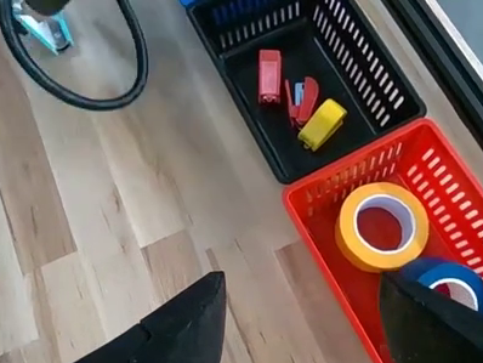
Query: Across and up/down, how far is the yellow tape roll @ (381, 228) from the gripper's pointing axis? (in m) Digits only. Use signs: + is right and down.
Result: [0.074, 0.055]
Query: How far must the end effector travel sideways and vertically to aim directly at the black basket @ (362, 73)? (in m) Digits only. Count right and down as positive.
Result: [0.062, -0.054]
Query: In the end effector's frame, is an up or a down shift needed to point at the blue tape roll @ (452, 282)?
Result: down
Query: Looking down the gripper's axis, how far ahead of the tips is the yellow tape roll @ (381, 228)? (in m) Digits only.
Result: 0.176
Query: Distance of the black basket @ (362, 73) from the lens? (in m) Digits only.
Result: 0.304
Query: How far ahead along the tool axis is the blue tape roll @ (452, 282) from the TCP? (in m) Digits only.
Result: 0.118
